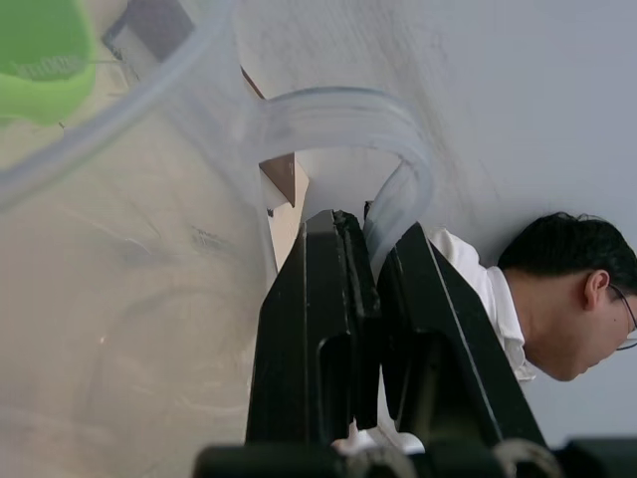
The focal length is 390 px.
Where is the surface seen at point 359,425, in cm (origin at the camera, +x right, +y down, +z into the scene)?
(0.7, 3.3, 6.8)

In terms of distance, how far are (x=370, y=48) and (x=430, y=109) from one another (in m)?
0.134

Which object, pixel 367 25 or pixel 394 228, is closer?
pixel 394 228

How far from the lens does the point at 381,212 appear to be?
0.242ft

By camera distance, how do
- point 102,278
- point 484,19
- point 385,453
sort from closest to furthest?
point 385,453 < point 102,278 < point 484,19

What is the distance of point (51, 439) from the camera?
18.2 centimetres

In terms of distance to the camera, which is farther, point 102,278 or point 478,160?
point 478,160

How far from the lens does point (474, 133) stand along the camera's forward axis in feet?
2.101

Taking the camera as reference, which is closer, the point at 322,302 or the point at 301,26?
the point at 322,302

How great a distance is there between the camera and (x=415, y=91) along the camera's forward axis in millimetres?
595

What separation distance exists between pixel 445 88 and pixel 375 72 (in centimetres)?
10.9

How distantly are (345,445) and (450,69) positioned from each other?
60.7 centimetres

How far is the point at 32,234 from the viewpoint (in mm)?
199

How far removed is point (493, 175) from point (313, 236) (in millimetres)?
711

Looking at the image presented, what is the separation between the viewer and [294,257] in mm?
69

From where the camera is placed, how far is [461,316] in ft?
0.204

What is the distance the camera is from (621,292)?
2.280ft

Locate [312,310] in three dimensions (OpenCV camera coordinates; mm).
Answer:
(-1, 12, 61)

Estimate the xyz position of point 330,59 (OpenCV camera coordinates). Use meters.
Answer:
(0.017, -0.259, 0.572)

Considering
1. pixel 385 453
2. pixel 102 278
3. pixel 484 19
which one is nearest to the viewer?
pixel 385 453

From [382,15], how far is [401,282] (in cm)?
56.7

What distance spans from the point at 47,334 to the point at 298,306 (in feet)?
0.624

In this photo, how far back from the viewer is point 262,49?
565mm
